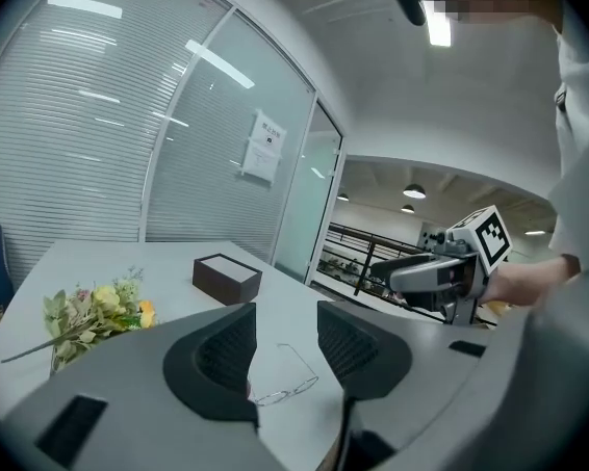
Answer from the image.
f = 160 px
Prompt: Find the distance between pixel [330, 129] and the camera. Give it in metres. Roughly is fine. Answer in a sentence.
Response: Measured from the camera, pixel [330, 129] is 1.9 meters away.

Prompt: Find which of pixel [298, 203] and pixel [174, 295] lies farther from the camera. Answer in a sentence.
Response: Between pixel [298, 203] and pixel [174, 295], the object deeper in the scene is pixel [298, 203].

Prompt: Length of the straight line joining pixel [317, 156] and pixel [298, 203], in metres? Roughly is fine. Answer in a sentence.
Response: The distance separating pixel [317, 156] and pixel [298, 203] is roughly 0.7 meters.

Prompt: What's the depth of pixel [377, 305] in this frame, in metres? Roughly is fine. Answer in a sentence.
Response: Pixel [377, 305] has a depth from the camera of 2.0 meters.

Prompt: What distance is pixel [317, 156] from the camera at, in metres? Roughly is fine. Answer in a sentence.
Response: The distance from the camera to pixel [317, 156] is 1.9 meters.

